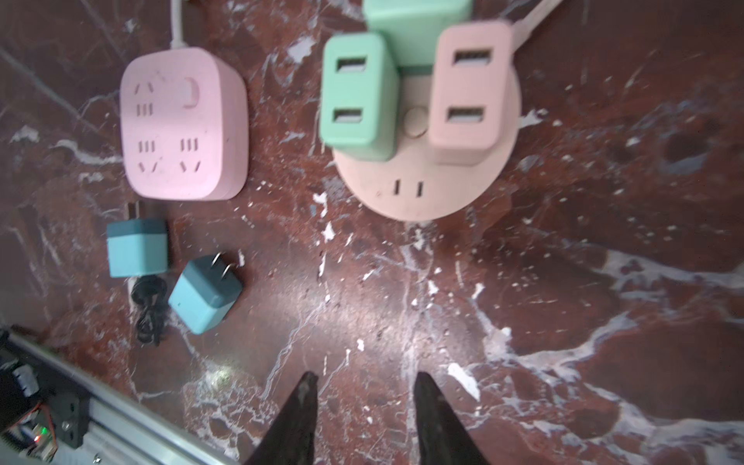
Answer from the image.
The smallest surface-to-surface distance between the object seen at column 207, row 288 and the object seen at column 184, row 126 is 44 millimeters.
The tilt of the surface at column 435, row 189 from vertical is 89°.
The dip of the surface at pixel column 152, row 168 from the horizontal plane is 1°.
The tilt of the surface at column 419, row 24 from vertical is 4°.
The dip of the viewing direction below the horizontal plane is 74°.
